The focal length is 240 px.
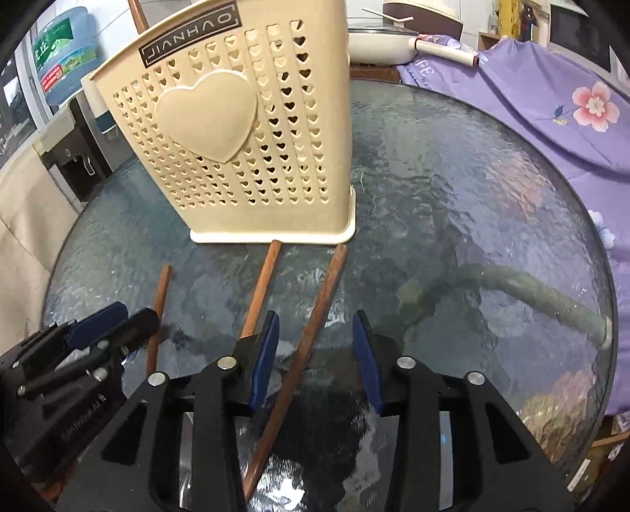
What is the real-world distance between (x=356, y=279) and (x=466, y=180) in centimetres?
15.6

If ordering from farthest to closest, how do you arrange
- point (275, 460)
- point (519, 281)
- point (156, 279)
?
point (156, 279) > point (519, 281) > point (275, 460)

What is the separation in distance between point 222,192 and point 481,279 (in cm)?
17.7

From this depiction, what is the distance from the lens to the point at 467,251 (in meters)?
0.149

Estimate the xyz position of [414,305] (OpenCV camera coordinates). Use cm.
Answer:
(5.9, 3.0, 13.3)

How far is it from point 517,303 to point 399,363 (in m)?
0.115

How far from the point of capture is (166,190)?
5.51 inches

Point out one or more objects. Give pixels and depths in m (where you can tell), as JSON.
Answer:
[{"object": "glass table", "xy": [472, 220]}, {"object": "beige holder", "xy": [244, 133], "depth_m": 0.101}]

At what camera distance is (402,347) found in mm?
119

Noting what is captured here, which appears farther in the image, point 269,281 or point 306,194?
point 269,281

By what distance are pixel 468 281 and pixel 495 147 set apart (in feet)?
0.756

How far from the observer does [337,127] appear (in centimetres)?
9.8

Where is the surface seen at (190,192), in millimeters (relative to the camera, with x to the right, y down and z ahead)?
(-81, -40, 141)

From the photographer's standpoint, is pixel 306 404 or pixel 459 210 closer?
pixel 306 404

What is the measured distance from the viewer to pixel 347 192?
0.137m

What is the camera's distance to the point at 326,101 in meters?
0.086

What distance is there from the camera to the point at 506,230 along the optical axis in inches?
6.08

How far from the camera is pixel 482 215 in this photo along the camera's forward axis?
16.7cm
